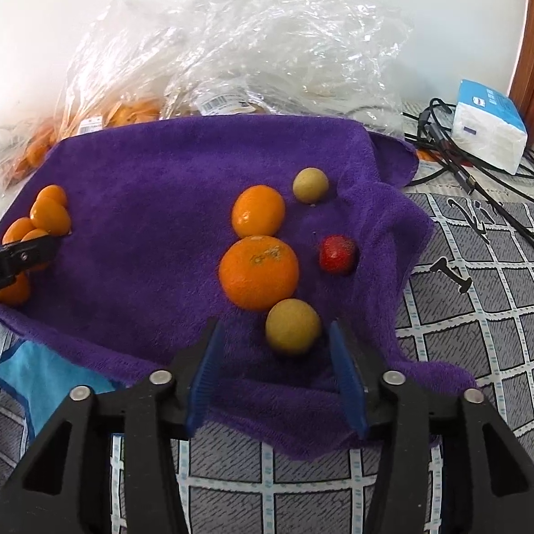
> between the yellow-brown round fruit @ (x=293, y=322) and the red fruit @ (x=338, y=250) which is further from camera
The red fruit.
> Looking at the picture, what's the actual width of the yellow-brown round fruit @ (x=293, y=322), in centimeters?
2.5 cm.
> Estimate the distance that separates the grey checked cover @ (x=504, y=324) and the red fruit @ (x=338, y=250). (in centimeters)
12.5 cm.
